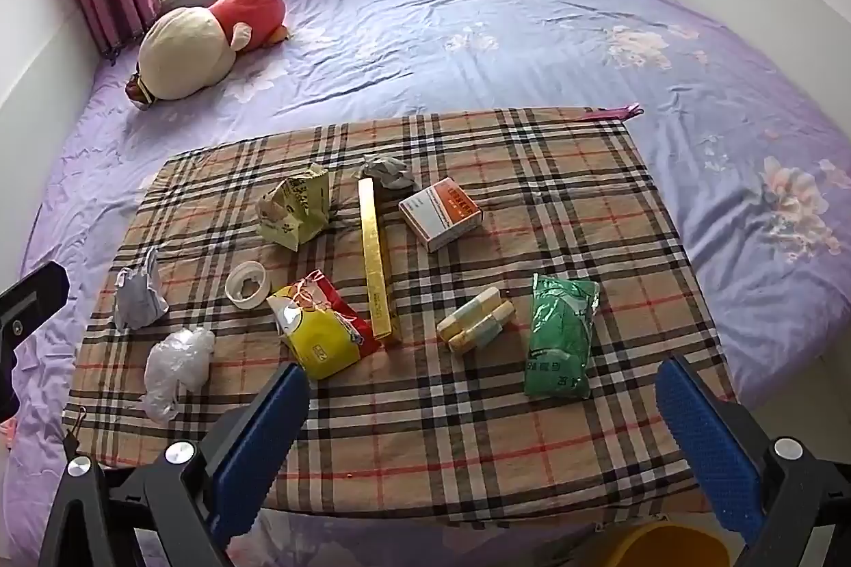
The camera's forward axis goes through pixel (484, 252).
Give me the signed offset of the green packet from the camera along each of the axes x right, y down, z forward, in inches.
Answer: 2.1, 1.7, 11.1
